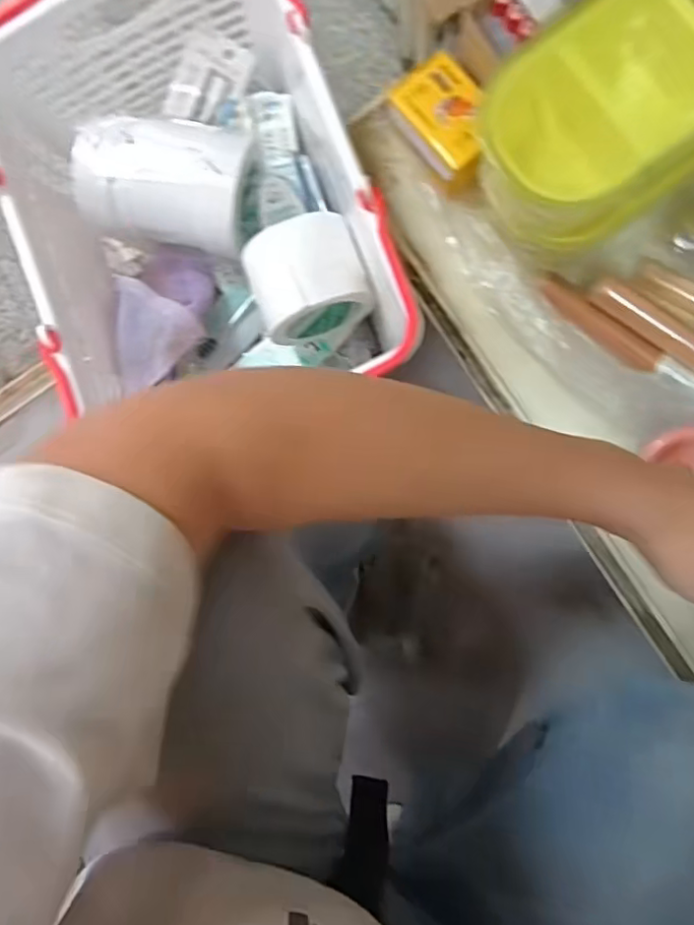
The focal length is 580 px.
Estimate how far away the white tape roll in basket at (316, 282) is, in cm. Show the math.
Opposite edges: (284, 220), (334, 352)
Actual size ≈ 14.2 cm
Apparent size = √((334 - 284)² + (352 - 220)²) = 141 px
Depth = focal length × actual size / apparent size = 580 × 14.2 / 141 = 58.4 cm
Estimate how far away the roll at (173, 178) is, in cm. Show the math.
Opposite edges: (69, 166), (253, 202)
Actual size ≈ 19.2 cm
Apparent size = √((253 - 69)² + (202 - 166)²) = 187 px
Depth = focal length × actual size / apparent size = 580 × 19.2 / 187 = 59.6 cm
